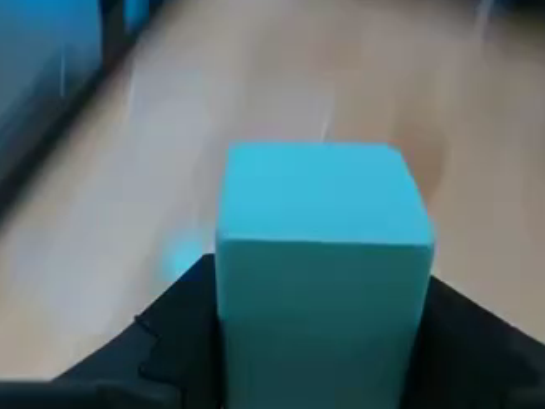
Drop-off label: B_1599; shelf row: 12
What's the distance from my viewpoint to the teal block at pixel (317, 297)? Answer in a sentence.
The teal block at pixel (317, 297) appears at a camera distance of 7.7 centimetres.
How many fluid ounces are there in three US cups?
Three US cups hold 24 US fluid ounces.
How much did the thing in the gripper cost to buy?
The photo doesn't show a price, so I can't tell.
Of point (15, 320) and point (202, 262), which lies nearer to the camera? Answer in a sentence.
Of point (15, 320) and point (202, 262), the lower depth value goes to point (202, 262).
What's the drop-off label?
B_1599
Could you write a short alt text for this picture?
A teal block held by a black gripper above a blurry, light brown surface.
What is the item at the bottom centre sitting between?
two black gripper fingers
